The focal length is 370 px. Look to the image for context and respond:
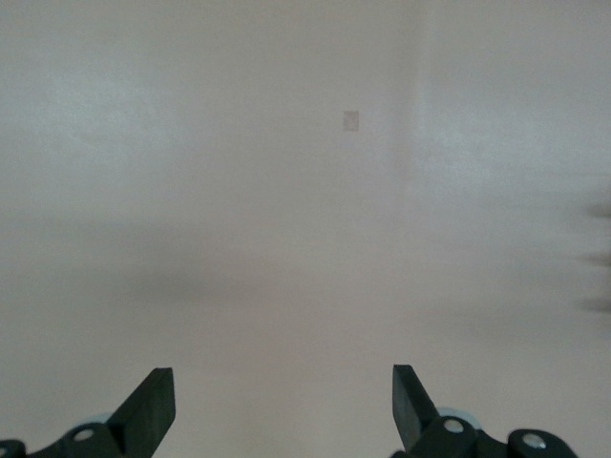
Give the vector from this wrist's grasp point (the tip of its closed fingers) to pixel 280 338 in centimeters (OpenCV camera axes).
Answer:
(-3.5, 10.7, 43.2)

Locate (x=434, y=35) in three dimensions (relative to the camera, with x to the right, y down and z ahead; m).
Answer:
(0.186, -0.291, 0.541)

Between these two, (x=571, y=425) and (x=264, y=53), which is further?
(x=571, y=425)

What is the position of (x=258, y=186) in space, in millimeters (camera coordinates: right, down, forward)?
(-77, -71, 565)

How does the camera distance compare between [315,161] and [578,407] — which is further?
[578,407]

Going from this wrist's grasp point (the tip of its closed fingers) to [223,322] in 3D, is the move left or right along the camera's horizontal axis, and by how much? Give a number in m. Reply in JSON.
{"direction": "left", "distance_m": 0.125}

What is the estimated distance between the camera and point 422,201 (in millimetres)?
572

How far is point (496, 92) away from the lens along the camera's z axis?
553 millimetres

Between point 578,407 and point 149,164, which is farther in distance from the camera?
point 578,407

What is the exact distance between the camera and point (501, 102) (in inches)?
21.85

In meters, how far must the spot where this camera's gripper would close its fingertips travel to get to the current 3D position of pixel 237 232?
0.426

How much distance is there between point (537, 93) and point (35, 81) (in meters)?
0.748

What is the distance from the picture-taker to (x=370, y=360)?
60.3cm

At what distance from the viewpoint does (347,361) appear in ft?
1.977

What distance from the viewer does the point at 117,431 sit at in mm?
112

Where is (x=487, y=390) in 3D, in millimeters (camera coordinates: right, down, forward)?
(299, 264, 613)

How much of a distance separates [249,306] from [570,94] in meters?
0.590

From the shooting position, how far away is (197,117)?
55.1 cm

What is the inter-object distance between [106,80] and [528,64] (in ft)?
2.060

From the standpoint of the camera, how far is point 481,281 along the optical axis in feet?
1.935

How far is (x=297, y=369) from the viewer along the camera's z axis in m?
0.603

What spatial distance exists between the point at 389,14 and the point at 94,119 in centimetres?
46.4

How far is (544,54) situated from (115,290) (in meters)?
0.750

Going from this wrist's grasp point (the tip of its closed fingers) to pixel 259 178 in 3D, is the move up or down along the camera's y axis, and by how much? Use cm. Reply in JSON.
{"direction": "up", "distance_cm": 14.5}

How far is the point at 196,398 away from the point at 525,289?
0.565m
